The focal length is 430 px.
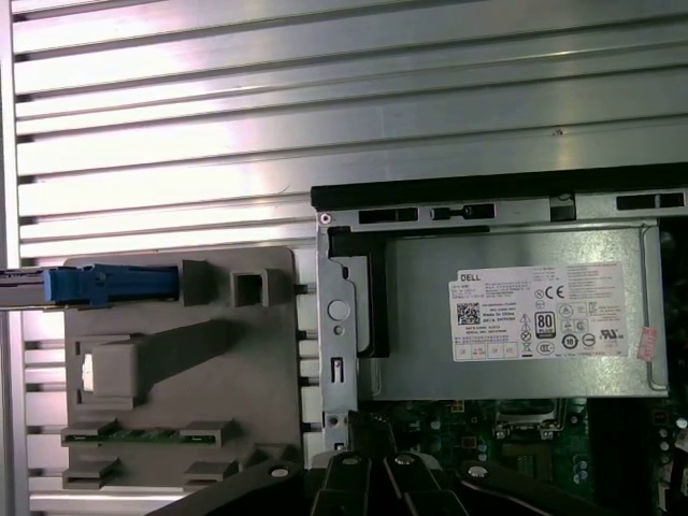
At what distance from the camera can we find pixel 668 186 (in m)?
0.179

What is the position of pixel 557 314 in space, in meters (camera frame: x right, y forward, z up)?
(0.097, 0.192, -0.023)

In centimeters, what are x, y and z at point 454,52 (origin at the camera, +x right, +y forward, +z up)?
(9.2, 35.5, 17.7)

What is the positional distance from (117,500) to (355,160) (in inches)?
14.83

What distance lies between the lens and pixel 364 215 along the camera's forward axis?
7.64 inches

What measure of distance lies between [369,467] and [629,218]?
16.0 cm

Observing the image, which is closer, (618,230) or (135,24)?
(618,230)

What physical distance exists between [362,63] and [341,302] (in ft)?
0.846

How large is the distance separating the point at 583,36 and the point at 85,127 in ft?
1.466

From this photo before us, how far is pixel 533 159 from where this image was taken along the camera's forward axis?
0.345 m

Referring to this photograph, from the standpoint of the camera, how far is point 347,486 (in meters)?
0.096

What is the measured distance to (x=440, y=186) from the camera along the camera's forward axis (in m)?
0.189

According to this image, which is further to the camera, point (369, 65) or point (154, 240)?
point (154, 240)

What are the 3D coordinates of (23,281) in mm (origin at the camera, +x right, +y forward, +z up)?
(-175, 228, -10)

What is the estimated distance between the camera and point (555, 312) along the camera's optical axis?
0.192 metres

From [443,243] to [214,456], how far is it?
0.292 metres

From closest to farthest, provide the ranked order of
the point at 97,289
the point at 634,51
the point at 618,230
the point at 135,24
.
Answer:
1. the point at 618,230
2. the point at 97,289
3. the point at 634,51
4. the point at 135,24

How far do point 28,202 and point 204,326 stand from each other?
0.758ft

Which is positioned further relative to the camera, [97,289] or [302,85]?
[302,85]

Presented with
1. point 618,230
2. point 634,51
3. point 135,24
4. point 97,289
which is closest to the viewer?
point 618,230

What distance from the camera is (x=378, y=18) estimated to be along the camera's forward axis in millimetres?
363

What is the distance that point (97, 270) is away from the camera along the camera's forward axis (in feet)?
0.824

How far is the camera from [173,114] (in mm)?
387
